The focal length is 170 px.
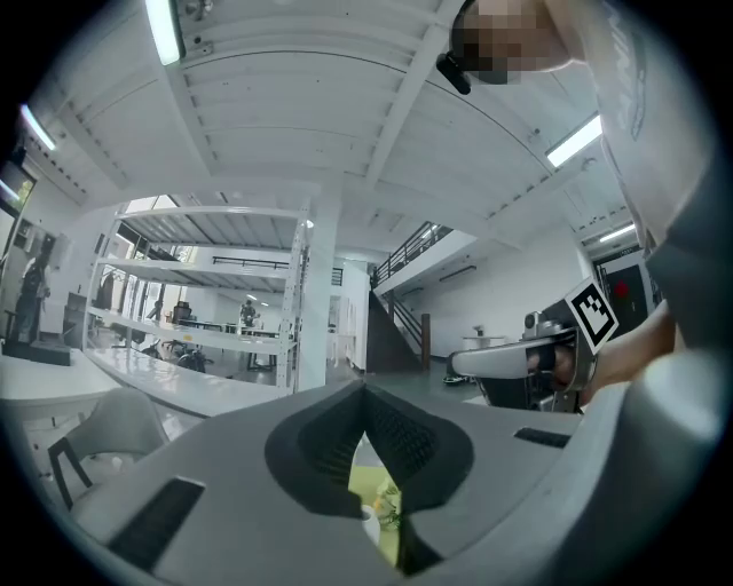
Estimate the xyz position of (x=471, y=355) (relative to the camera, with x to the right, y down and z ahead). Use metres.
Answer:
(0.106, 0.064, 0.153)

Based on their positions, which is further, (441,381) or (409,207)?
(441,381)

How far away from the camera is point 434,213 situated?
2141 mm

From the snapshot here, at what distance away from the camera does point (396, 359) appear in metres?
3.93

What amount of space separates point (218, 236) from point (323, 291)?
1121 millimetres

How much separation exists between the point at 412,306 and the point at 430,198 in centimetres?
453.3

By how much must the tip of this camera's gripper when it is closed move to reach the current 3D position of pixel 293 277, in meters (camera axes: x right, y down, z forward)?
(-0.431, -0.138, 0.843)

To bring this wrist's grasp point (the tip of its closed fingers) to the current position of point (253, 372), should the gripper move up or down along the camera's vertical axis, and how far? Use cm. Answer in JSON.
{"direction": "down", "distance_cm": 133.7}

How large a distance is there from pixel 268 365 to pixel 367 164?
141.37 inches

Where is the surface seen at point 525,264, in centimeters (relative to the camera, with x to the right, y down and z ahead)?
(319.9, -54.9, 275.0)

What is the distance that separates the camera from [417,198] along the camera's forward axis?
2.05 meters

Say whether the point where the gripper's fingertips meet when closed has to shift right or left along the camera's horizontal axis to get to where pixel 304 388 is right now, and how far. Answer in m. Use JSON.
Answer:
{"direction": "left", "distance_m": 0.510}

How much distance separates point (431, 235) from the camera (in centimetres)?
419.0

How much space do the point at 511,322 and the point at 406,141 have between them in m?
3.70

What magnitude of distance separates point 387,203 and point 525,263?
3099mm

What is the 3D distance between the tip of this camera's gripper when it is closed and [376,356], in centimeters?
411.3

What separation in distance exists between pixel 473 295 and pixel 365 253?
4497mm

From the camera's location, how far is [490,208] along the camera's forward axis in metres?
2.14

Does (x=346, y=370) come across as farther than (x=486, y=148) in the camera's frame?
Yes

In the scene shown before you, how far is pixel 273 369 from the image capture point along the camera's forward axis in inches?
112.99

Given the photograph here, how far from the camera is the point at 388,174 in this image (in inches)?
70.86

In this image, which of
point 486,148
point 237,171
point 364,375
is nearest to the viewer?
point 486,148

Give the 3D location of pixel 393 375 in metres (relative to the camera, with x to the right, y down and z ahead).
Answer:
(0.505, 1.603, 3.074)

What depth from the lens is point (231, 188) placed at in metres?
1.57

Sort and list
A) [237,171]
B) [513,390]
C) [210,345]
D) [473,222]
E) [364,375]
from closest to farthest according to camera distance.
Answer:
[513,390], [210,345], [237,171], [473,222], [364,375]

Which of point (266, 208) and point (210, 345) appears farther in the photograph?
point (266, 208)

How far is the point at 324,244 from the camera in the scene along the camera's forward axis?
1.54m
